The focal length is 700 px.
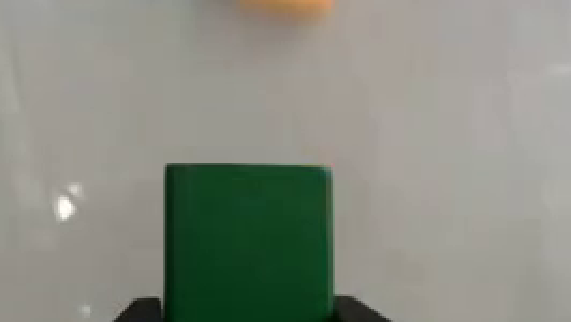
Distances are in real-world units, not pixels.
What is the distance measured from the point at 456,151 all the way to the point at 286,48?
6.7 centimetres

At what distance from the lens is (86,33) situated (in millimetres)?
227

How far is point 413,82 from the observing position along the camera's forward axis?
24.7cm

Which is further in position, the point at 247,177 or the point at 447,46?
the point at 447,46

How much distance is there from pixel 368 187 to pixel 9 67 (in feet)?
0.411

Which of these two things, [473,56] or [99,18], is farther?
[473,56]

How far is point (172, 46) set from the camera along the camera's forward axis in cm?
23.2

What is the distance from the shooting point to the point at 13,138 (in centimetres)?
22.0

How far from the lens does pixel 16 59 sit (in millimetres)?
222

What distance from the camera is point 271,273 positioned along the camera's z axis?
0.319 feet

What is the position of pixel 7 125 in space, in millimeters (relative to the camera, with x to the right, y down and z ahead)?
(-91, -12, 220)

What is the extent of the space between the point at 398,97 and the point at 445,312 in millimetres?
74

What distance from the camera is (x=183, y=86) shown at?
0.760 ft

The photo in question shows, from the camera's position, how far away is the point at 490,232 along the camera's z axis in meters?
0.248

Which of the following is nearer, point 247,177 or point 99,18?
point 247,177

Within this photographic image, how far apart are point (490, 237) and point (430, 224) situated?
22 millimetres

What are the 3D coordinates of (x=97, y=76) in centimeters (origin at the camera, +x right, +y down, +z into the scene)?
(-6.2, -2.8, 22.7)

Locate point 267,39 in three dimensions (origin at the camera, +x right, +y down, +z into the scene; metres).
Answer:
(-0.007, -0.040, 0.238)

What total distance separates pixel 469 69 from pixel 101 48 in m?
0.124

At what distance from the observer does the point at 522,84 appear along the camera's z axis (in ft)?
0.833

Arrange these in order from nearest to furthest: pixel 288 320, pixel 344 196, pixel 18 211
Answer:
1. pixel 288 320
2. pixel 18 211
3. pixel 344 196

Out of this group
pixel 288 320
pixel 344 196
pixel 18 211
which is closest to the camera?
pixel 288 320
